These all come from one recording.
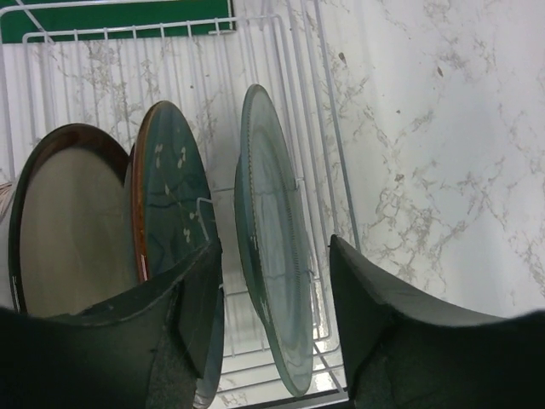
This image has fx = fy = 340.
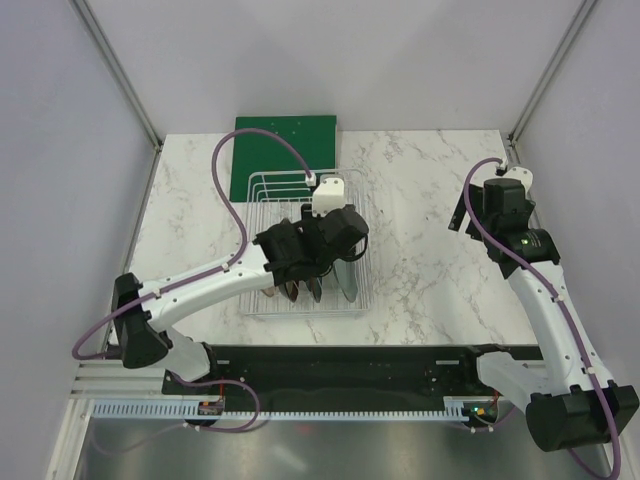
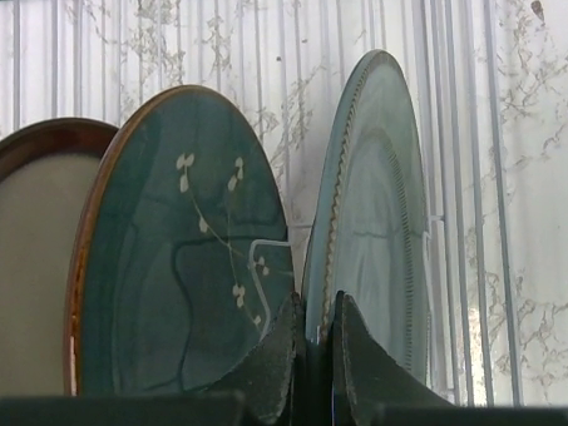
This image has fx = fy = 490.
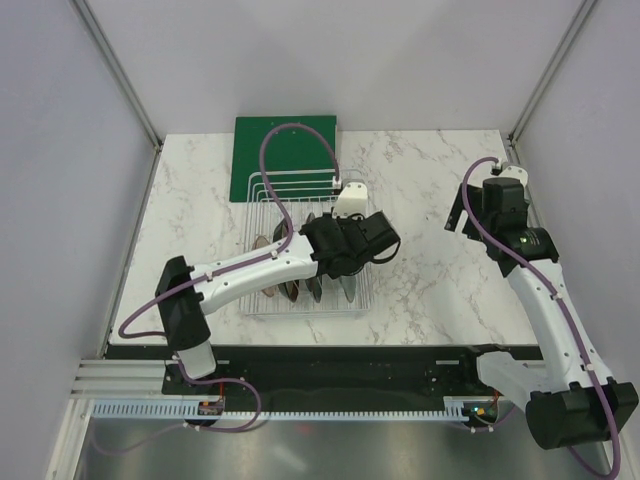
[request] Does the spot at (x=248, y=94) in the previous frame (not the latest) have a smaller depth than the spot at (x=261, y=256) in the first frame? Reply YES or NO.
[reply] NO
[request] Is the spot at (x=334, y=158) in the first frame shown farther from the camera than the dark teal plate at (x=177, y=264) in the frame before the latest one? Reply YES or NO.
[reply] YES
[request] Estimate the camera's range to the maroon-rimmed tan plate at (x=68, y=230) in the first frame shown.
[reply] ~0.210 m
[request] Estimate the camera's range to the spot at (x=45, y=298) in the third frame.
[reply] ~0.215 m
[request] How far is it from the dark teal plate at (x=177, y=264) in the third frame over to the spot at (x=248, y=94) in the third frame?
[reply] ~0.184 m
